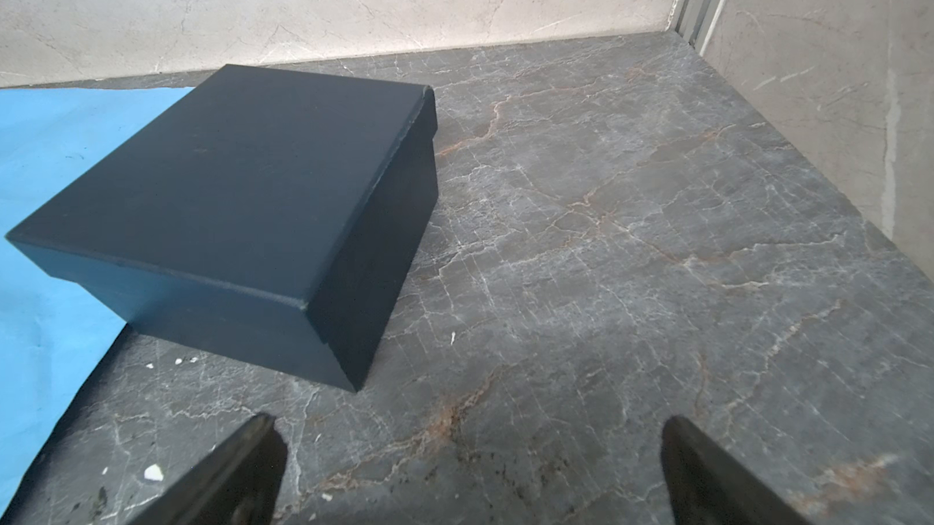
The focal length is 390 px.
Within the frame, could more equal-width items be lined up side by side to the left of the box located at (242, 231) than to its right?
No
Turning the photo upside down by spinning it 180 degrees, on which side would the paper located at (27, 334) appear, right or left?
Right
